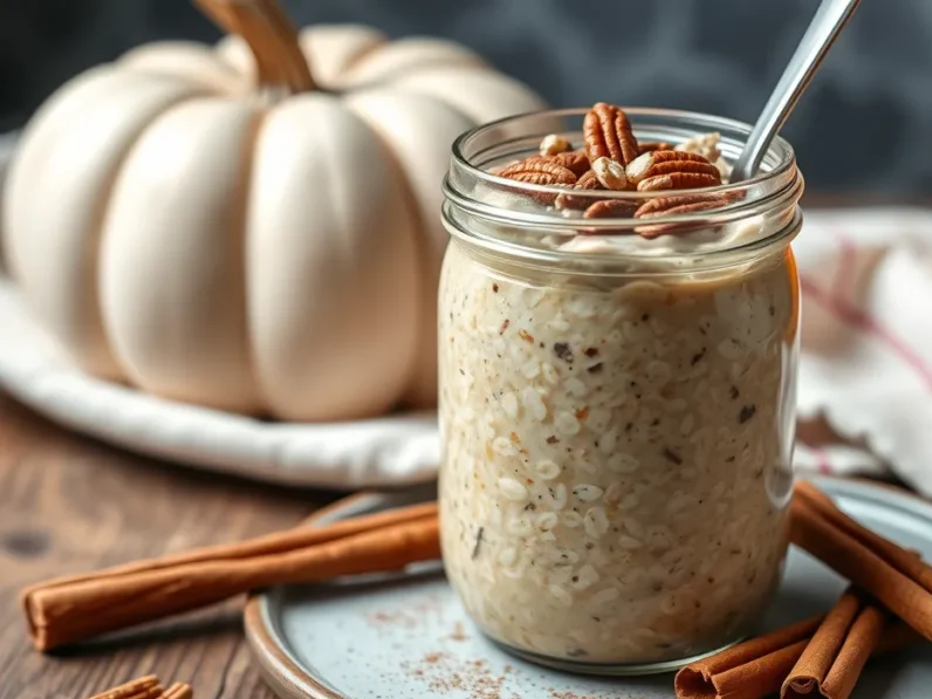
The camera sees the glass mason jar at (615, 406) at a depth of 462 mm.
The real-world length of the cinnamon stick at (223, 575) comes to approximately 102 mm.
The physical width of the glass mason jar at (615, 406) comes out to 77 mm.
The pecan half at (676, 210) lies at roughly 456 mm from the camera.
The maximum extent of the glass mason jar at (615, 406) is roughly 124 mm.
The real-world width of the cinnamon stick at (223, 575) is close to 13 mm.
